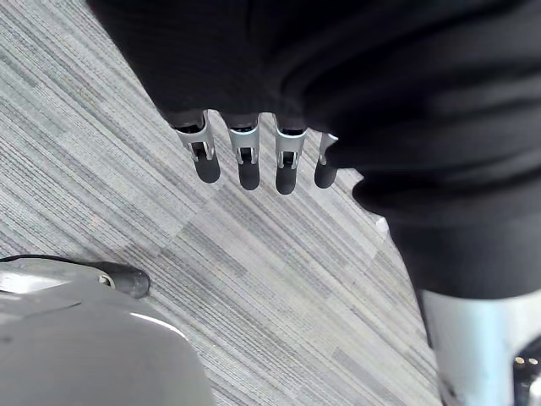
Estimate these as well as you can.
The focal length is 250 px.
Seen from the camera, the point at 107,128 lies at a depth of 52.1 cm.
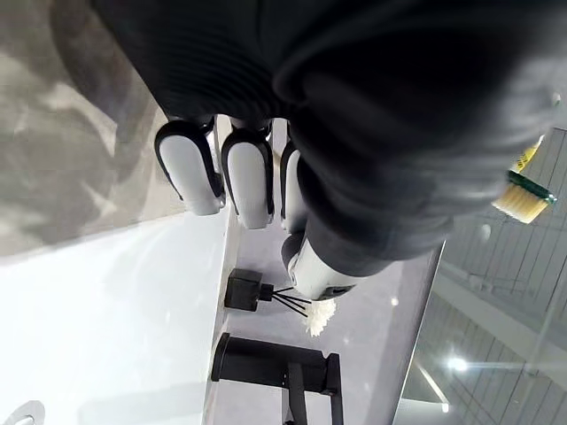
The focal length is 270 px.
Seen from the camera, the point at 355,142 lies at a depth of 6.6 cm.
